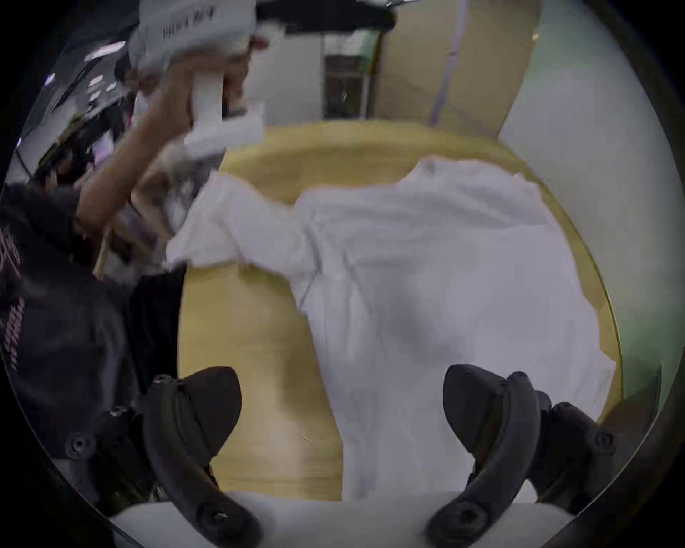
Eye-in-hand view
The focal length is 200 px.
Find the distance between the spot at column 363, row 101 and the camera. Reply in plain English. 146.1 cm, roughly.
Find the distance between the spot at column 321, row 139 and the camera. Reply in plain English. 29.9 cm, roughly.
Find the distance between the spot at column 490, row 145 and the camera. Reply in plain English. 36.9 cm, roughly.
